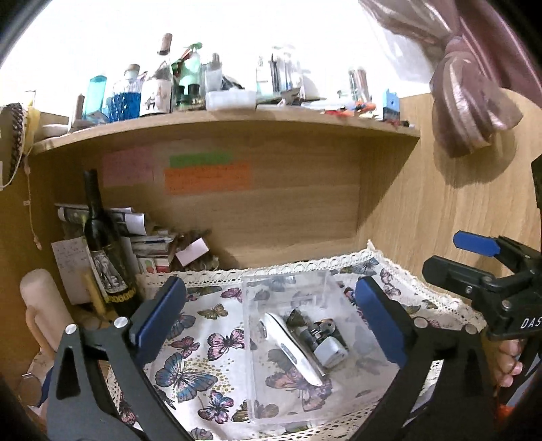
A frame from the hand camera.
For this image, determine the depth of the spot at (345, 141). Roughly is fine.
=> 0.52m
Distance of the spot at (359, 102) from the lens? Roughly is fine.
=> 0.32m
What's the z-distance of the spot at (159, 69) from the camera? Roughly is fine.
=> 0.23m
Please verify whether the lens is less than 0.7m from the spot at (117, 312). (Y/N)
=> Y
Compute the norm of the vector from the spot at (359, 102) to the spot at (345, 141). Roughly is fine.
=> 0.20m
I want to know how far the spot at (180, 152) is from the camera. Roughly is fine.
=> 0.43m
